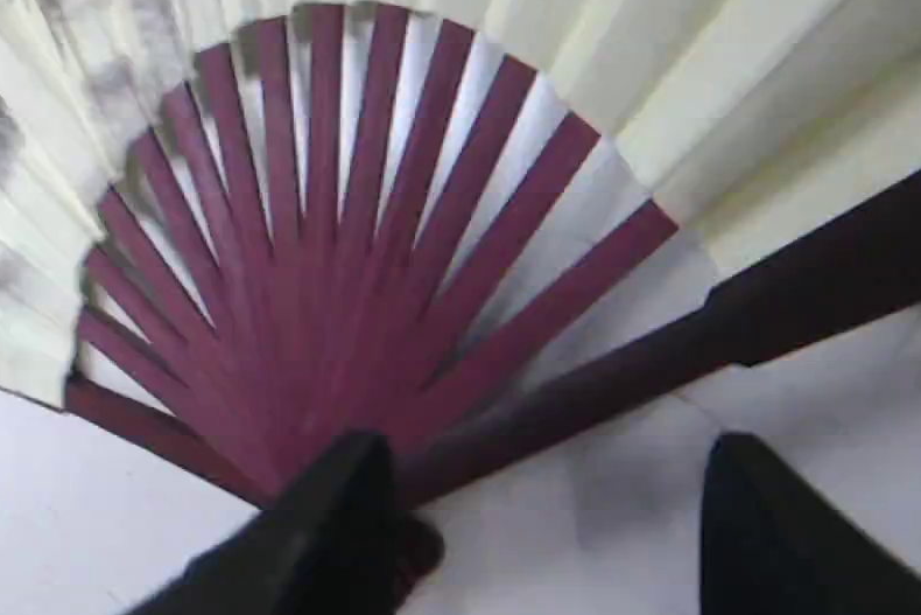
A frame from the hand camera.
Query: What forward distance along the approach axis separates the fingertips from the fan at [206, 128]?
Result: roughly 12.9 cm
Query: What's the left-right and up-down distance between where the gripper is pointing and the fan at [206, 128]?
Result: left 7.5 cm / up 1.6 cm
